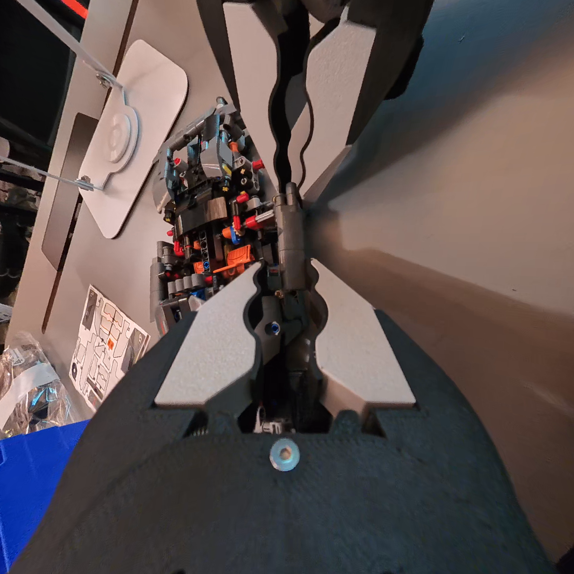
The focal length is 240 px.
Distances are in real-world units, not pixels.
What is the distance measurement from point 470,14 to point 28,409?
58.6 cm

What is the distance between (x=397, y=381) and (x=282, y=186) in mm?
134

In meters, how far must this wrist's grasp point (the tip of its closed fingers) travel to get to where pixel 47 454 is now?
0.303

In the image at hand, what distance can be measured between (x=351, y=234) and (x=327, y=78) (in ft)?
0.286

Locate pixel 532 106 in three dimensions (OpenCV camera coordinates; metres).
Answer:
(0.125, -0.092, 0.123)

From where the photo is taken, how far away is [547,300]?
0.117m

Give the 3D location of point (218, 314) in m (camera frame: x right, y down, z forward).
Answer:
(-0.026, 0.011, 0.091)

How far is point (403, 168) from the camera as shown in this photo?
0.498ft

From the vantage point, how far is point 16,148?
84.5 cm

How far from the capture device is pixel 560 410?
113 mm

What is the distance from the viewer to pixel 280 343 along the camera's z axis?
15.0 cm

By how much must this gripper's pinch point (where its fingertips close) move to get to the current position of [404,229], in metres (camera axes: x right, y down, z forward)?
(0.073, -0.020, -0.002)

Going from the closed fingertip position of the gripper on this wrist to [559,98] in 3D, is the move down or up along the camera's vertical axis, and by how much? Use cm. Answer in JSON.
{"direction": "up", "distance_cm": 7.7}

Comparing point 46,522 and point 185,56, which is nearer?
point 46,522

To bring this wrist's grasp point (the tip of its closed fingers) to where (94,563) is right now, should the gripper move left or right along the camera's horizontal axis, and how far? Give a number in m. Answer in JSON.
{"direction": "left", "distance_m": 0.030}

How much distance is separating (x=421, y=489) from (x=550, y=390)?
12.3 cm

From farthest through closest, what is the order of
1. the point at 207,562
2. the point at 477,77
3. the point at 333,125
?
the point at 477,77 > the point at 333,125 > the point at 207,562

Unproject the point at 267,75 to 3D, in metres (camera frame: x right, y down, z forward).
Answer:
(-0.009, -0.098, 0.111)

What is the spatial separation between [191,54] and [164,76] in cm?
4.2

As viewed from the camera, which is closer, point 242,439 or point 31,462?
point 242,439

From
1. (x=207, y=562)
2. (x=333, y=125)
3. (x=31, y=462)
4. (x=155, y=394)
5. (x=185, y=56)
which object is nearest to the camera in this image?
(x=207, y=562)

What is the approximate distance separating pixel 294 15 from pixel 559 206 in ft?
0.503

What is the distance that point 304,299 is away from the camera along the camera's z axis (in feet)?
0.581

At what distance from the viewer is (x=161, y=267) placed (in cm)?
20.0

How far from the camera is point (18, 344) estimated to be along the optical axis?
1.309ft

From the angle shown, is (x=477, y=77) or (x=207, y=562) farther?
(x=477, y=77)

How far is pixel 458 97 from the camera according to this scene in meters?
0.139
